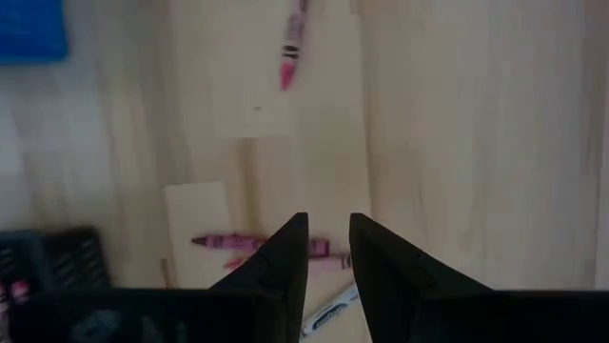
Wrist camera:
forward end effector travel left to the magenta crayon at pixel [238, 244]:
7.7 cm
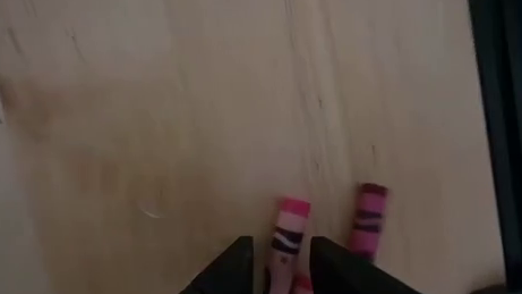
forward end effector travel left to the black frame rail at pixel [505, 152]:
3.4 cm
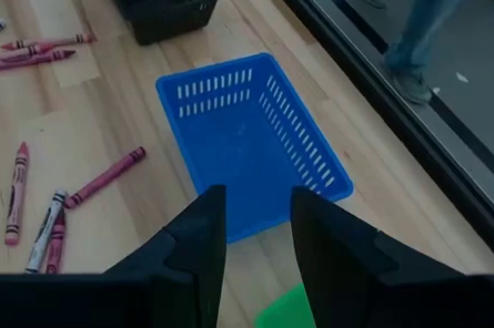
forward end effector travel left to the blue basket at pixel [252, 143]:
23.2 cm
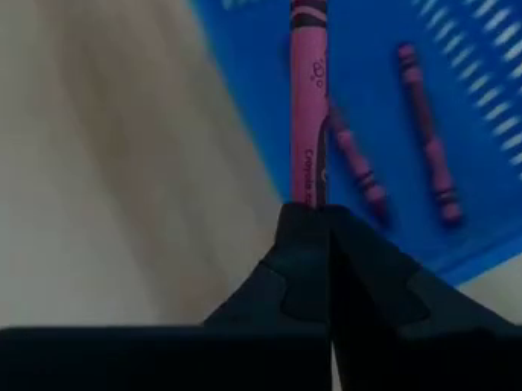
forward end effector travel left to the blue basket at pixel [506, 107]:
9.6 cm
